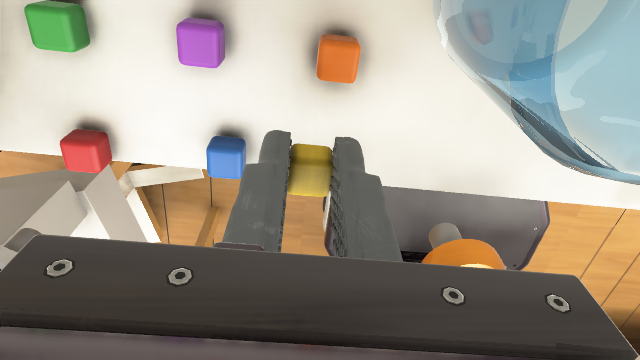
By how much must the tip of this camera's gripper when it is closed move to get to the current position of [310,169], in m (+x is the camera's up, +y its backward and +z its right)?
(-0.007, 0.011, 0.000)

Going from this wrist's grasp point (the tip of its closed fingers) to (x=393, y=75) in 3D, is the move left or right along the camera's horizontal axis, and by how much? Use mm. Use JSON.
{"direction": "right", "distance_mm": 39}

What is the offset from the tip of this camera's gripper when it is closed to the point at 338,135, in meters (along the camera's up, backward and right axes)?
(0.013, -0.039, 0.013)

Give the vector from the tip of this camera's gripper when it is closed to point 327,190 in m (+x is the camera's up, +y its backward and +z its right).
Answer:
(-0.015, 0.005, 0.007)

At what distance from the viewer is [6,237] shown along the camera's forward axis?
426mm

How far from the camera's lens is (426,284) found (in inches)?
2.94

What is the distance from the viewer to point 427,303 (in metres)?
0.07

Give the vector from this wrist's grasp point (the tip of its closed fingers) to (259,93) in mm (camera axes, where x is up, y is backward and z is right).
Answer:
(32, -26, -26)

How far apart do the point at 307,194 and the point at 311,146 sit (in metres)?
0.02

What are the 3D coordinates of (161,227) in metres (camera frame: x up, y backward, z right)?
(-0.148, -1.208, -0.495)

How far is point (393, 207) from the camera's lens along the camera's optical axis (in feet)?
2.81

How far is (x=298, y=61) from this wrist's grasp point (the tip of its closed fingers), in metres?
0.05

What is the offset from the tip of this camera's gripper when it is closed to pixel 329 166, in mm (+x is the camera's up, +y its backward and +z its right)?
(-5, 11, 8)

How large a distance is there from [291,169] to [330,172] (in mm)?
16

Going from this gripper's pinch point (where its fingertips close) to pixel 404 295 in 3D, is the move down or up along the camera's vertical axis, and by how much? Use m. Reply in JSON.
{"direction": "down", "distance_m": 0.032}

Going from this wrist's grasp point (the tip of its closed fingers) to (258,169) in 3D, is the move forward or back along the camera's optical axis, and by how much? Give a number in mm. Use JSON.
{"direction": "back", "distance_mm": 36}

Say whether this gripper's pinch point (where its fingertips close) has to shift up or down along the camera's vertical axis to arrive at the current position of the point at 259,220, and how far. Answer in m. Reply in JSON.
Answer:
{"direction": "down", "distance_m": 0.022}

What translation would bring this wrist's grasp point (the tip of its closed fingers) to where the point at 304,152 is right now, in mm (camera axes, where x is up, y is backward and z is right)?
(0, 8, -2)

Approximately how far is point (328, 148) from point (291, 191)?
0.02m

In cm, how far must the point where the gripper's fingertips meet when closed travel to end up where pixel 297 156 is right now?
1.3
